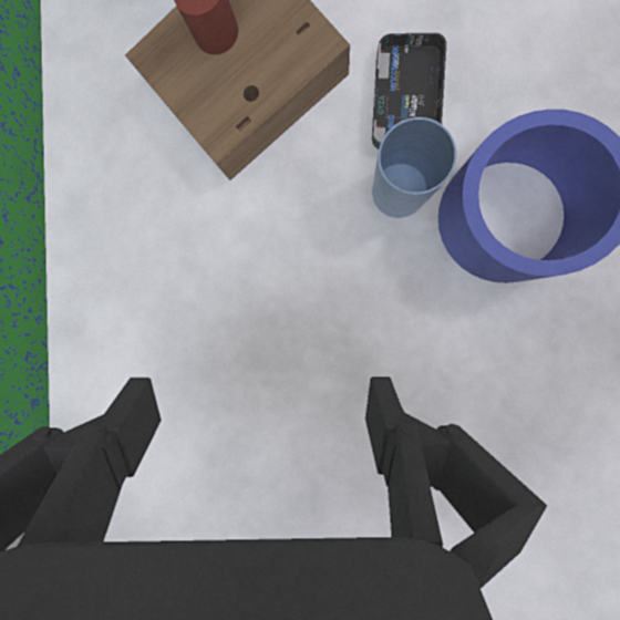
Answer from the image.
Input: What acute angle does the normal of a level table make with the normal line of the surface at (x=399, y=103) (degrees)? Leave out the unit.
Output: 0
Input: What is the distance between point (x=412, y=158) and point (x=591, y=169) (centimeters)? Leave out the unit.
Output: 10.4
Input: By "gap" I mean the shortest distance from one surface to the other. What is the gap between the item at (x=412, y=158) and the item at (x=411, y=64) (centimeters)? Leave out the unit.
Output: 0.9
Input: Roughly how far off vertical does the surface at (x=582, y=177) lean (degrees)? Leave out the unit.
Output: 0
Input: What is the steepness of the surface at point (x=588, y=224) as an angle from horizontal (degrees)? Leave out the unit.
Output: 90
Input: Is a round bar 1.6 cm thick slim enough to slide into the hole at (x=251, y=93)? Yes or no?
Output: no
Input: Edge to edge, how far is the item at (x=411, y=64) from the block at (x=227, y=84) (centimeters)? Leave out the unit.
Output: 1.9
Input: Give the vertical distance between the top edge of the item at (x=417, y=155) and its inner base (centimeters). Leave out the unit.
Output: 5.3
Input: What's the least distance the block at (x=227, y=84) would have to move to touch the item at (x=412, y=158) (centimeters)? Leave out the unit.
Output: 6.9
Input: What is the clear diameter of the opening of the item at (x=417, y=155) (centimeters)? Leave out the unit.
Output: 4.1
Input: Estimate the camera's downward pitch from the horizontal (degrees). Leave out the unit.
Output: 85
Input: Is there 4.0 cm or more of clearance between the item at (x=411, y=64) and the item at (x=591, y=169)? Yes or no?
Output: no
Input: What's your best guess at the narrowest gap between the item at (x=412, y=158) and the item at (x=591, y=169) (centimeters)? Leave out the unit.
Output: 0.9
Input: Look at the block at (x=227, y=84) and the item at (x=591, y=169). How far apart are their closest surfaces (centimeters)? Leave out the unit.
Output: 10.7
